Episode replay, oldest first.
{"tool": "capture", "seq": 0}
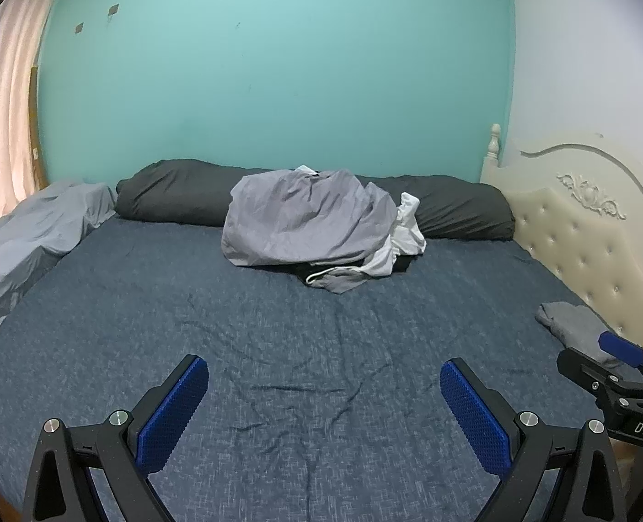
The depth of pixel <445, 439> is 15.3 in.
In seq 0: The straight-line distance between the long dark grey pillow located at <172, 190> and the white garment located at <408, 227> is 37.2 in.
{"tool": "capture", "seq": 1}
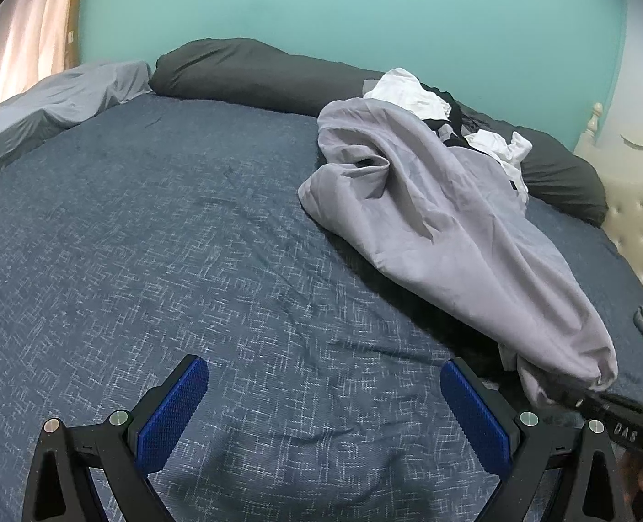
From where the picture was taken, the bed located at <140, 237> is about 10.5 in away.
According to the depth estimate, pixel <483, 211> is 10.4 in from the camera.
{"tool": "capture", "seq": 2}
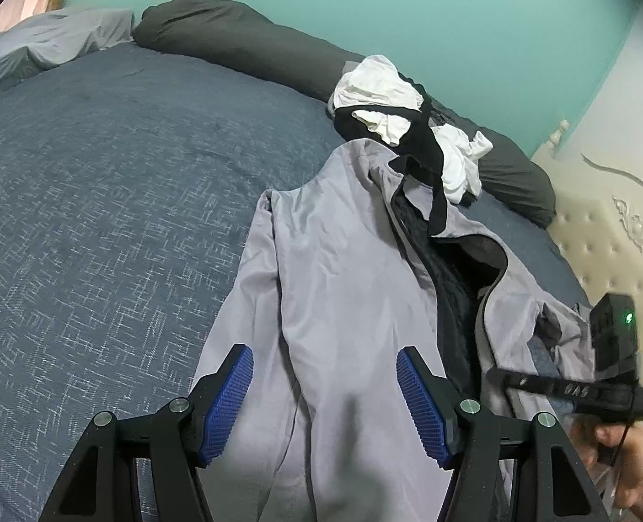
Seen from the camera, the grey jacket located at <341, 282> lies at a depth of 9.5 in.
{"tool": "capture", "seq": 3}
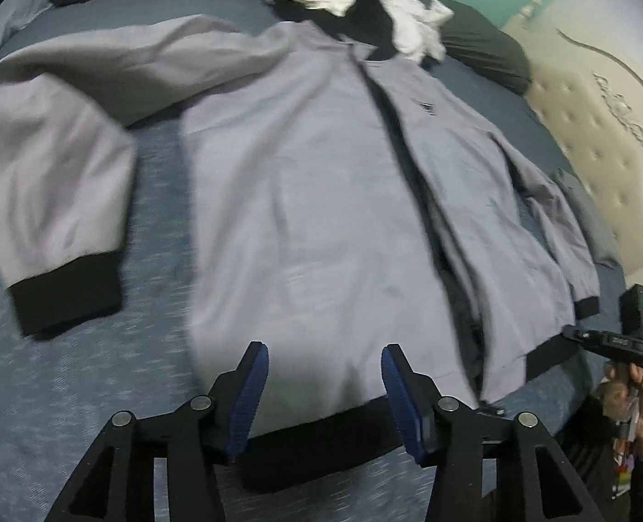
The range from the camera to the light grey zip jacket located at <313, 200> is 9.5 in.
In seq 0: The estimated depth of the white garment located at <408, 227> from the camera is 39.9 in.
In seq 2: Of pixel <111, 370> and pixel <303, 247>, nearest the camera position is pixel <111, 370>.
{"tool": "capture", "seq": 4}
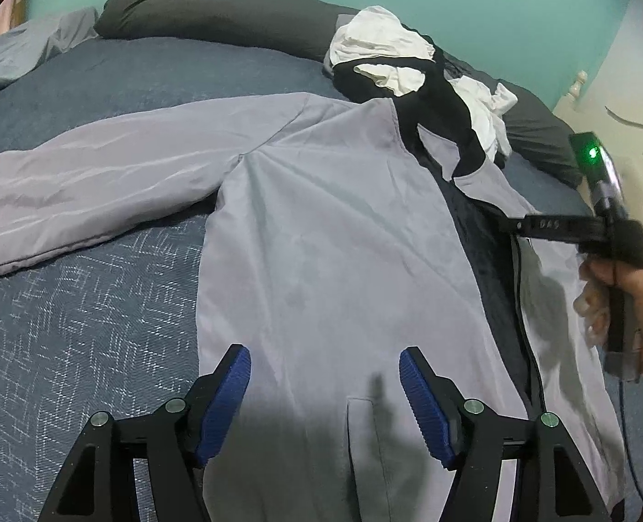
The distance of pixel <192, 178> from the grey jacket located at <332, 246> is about 3.9 in.
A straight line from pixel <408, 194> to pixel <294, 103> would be 6.4 in long.
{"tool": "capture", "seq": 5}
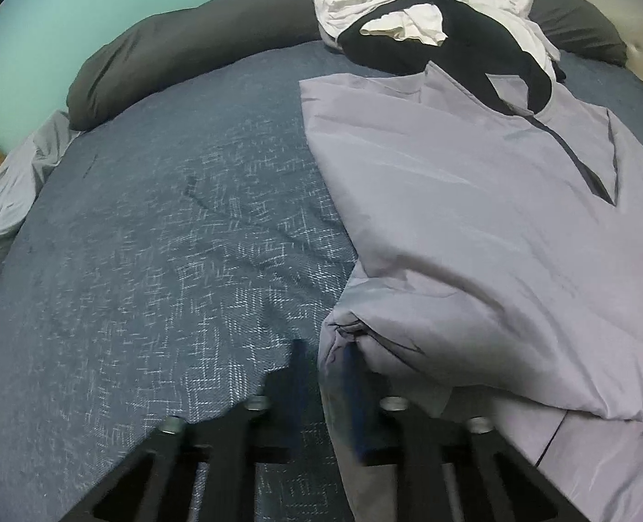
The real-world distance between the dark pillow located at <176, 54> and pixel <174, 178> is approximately 17.8 in.
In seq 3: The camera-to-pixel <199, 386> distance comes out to 6.3 in.
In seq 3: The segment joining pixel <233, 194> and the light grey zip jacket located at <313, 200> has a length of 2.8 in.
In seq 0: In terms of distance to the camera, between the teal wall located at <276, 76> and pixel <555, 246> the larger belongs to the teal wall located at <276, 76>.
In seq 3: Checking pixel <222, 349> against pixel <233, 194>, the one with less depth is pixel <222, 349>.
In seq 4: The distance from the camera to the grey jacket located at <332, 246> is 7.1 in.
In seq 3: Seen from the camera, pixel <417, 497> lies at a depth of 6.4 in.
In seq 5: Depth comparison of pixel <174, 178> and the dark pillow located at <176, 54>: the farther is the dark pillow located at <176, 54>.
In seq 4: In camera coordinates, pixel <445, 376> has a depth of 6.2 in.
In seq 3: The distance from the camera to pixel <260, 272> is 7.5 in.
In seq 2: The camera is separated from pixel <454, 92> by 38.7 in.
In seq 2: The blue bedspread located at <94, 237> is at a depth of 7.2 in.
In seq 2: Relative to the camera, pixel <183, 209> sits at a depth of 9.9 in.
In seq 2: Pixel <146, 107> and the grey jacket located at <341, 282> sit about 17.4 in from each other.
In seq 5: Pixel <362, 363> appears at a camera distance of 3.9 in.
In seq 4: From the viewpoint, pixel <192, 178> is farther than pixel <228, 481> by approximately 2.7 in.
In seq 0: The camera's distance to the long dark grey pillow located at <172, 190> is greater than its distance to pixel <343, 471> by 26.3 in.
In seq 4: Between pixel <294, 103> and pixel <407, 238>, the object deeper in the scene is pixel <294, 103>.
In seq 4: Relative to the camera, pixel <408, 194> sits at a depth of 10.3 in.
